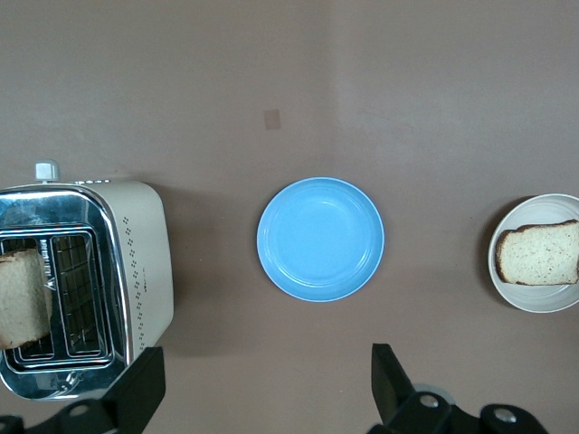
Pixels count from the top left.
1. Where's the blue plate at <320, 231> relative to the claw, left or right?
Right
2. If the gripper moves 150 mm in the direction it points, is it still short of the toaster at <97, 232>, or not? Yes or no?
Yes
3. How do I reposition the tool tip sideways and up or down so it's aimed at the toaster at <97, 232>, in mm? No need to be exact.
Left: 200 mm; up: 31 mm
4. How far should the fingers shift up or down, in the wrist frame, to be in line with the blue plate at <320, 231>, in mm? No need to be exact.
Up: 12 mm
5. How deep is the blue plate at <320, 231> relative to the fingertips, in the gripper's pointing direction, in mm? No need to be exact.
395 mm
